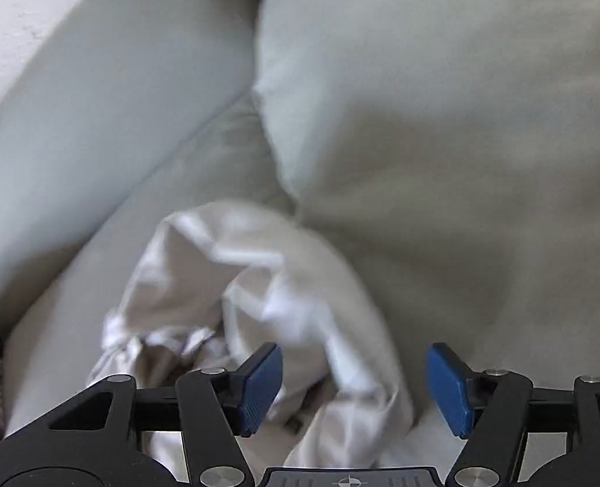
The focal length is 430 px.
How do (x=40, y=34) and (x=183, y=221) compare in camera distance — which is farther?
(x=40, y=34)

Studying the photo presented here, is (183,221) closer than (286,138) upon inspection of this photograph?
Yes

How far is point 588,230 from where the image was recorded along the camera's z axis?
0.163 meters

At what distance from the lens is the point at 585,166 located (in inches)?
6.54

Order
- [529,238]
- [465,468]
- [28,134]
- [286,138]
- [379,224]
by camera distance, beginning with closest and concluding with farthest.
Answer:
[465,468]
[529,238]
[379,224]
[286,138]
[28,134]

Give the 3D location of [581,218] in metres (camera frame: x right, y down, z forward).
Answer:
(0.126, -0.013, 0.166)

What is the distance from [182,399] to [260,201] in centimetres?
30.3

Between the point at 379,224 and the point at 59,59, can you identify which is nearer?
the point at 379,224

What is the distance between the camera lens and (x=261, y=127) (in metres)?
0.437

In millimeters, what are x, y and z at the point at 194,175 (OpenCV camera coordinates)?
(-118, -76, 469)

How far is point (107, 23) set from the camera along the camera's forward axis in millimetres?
453

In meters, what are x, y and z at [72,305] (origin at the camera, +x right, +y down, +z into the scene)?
(-0.314, 0.079, 0.532)

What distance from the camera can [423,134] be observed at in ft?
0.806

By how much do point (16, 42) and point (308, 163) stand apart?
0.596m

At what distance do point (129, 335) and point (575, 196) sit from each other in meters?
0.236

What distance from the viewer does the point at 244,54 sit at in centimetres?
48.4

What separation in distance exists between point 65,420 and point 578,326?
190 millimetres

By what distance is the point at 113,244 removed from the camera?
1.731 ft

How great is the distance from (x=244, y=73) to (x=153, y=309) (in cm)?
36.7

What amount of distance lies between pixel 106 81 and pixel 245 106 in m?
0.196

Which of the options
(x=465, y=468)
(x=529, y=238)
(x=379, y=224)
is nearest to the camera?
(x=465, y=468)

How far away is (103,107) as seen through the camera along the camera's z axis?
1.688 ft

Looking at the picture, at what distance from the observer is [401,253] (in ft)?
0.803
